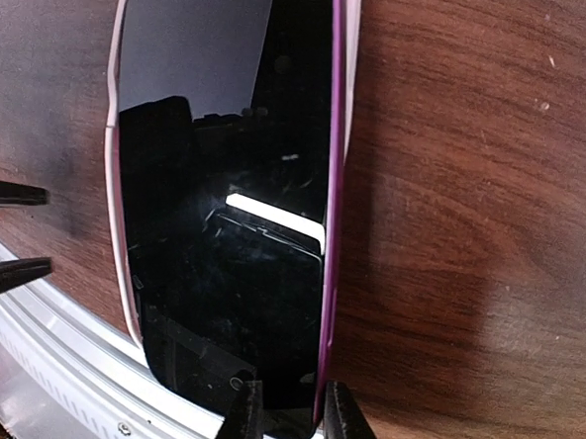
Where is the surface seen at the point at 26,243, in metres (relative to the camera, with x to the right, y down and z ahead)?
(-0.163, 0.015, 0.160)

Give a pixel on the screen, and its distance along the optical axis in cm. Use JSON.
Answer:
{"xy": [230, 261], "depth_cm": 9.6}

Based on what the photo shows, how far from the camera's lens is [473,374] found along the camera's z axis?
87 mm

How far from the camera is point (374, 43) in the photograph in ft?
0.250

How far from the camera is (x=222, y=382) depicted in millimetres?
108

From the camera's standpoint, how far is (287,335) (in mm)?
95

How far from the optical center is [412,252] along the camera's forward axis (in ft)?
0.283

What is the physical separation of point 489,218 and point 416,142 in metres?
0.028

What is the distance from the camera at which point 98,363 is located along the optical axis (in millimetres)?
156

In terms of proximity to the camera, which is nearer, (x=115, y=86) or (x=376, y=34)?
(x=376, y=34)

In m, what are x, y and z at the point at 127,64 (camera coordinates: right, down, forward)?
(-0.058, -0.054, 0.100)

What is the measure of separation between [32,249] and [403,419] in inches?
8.28

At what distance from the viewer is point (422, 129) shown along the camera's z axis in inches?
3.07

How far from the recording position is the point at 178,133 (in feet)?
0.308

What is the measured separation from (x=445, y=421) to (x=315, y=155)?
100 millimetres

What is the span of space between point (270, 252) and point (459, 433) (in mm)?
95
